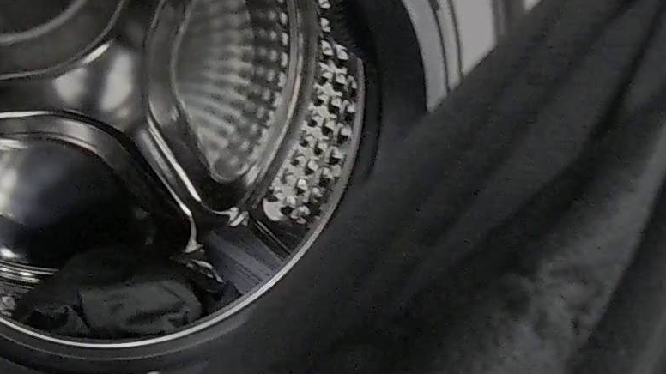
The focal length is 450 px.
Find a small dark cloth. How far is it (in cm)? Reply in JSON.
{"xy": [111, 291], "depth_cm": 33.3}
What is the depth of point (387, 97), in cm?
27.7
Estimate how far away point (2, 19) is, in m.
0.335
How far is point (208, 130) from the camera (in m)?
0.519
